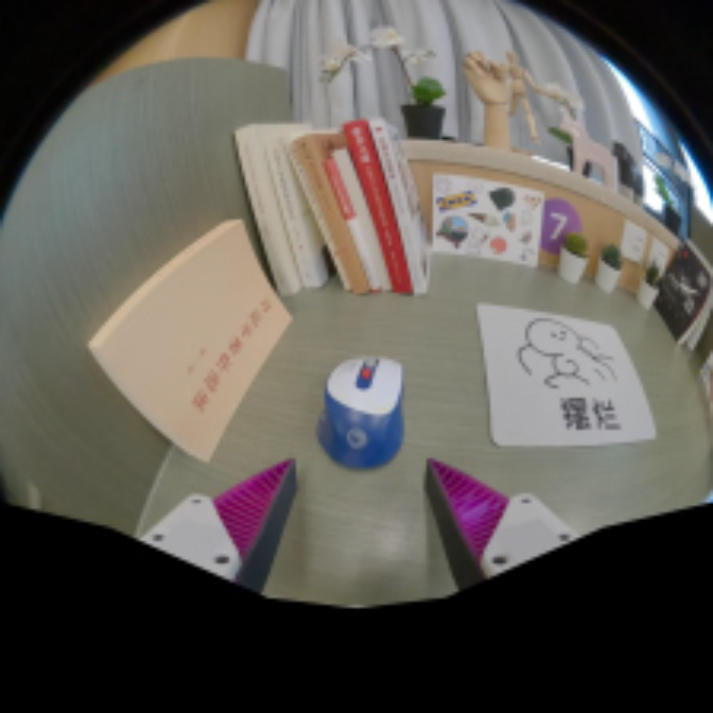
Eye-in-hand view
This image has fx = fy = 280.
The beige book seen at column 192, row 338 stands 5.6 inches high.
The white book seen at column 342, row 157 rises 7.5 inches from the table.
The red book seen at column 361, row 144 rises 9.0 inches from the table.
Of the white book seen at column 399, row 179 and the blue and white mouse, the white book is taller.
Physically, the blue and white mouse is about 3.5 inches in length.
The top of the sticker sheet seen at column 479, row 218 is 5.3 inches above the table.
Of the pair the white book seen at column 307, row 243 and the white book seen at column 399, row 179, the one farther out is the white book seen at column 307, row 243.
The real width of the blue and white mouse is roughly 2.3 inches.
